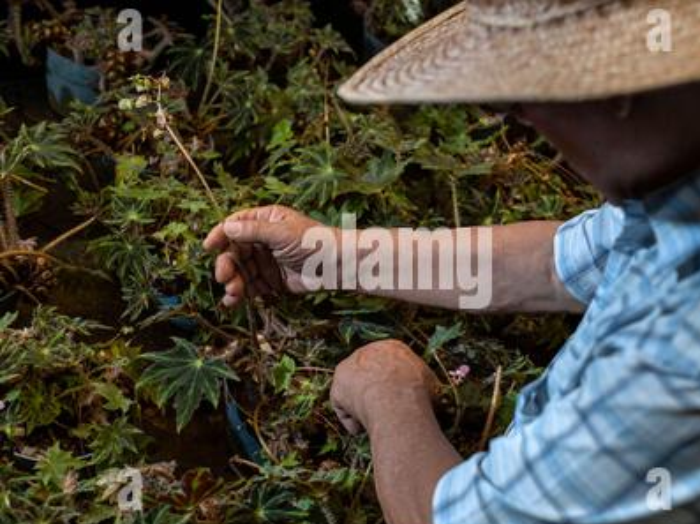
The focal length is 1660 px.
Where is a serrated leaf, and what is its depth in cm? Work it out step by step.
Position in the image: (184, 380)
Edge pixels: (143, 374), (235, 380)
Span in pixels = √((235 - 143)² + (380 - 374)²) = 92 px
Physical span ≈ 10.0 cm
Depth = focal length · physical span / span in pixels = 1660 · 10.0 / 92 = 180.4 cm
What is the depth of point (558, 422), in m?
1.361
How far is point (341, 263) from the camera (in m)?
1.823
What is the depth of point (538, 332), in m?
1.962
